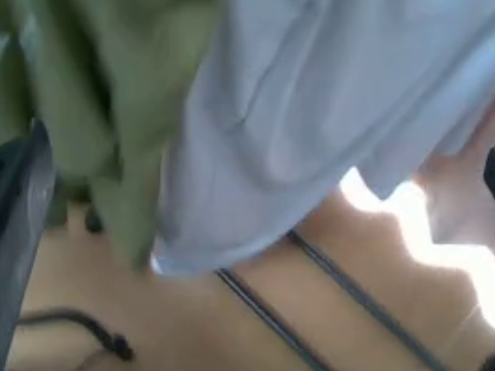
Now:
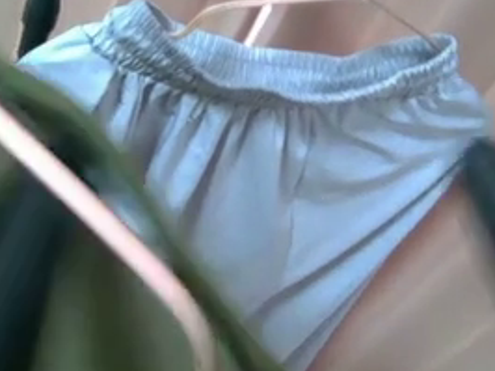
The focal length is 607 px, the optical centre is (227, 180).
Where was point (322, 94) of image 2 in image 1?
out of view
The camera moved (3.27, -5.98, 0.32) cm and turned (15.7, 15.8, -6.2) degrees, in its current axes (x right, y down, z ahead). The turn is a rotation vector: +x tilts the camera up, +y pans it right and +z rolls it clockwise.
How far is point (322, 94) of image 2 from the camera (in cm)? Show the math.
Match in image 1: out of view, so can't triangulate
Depth by eye ≈ 43.7 cm
